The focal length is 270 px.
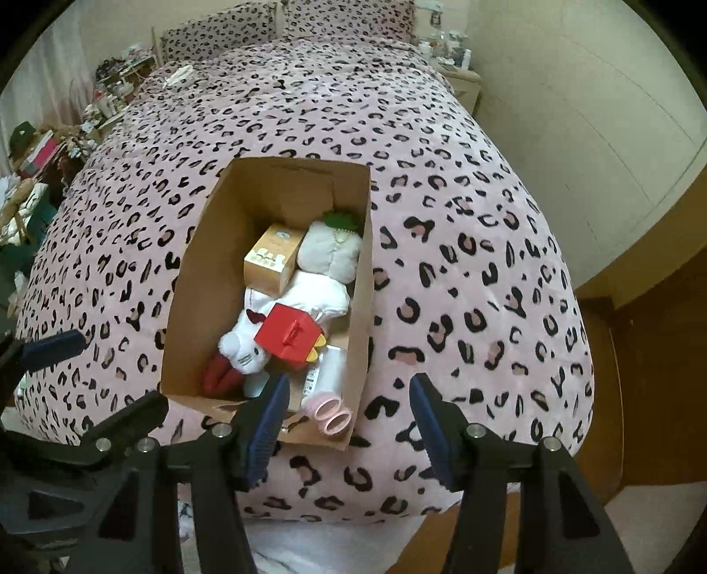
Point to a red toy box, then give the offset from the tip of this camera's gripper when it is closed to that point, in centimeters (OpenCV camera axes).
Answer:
(290, 335), offset (-5.5, -0.8, 11.9)

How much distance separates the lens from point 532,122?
810mm

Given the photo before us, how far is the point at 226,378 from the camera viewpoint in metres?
0.249

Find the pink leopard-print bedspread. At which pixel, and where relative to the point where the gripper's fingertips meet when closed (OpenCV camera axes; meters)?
(464, 264), offset (0.171, -0.096, 0.242)

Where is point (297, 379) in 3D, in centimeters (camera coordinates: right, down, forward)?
(-6.1, 9.0, 31.3)

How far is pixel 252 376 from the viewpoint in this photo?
293 millimetres

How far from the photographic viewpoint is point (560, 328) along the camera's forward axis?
345 millimetres

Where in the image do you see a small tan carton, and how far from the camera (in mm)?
[271, 258], 283 mm

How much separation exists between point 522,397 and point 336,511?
0.958 ft

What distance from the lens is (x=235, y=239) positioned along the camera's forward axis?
0.271 metres

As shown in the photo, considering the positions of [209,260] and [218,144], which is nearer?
[209,260]

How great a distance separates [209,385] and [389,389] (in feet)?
0.665

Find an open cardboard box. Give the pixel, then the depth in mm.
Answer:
(194, 282), 206 mm

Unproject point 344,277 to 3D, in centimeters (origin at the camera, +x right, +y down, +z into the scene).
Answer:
(-0.4, -3.2, 31.6)

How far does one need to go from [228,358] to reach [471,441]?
0.241m

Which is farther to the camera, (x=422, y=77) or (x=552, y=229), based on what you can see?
(x=552, y=229)

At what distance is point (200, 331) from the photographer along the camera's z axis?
0.727 feet

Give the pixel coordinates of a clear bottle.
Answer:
(329,373)

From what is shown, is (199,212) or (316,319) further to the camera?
(199,212)

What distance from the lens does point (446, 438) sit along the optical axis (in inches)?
3.08

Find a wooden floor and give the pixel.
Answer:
(640, 353)

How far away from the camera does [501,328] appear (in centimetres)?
34.0

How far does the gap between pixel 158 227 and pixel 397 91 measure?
723 millimetres
